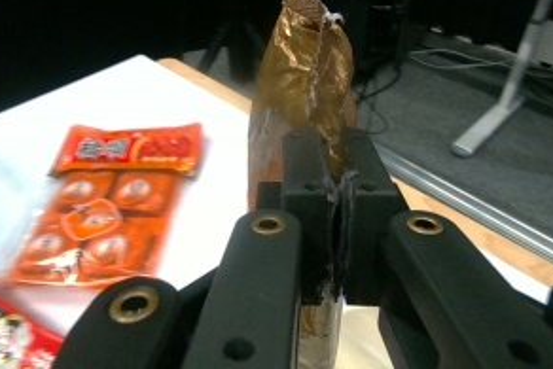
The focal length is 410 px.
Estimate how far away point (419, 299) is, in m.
0.06
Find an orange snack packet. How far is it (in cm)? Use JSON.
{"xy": [158, 148], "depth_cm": 54.0}
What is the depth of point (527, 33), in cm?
144.2
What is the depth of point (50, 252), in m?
0.40
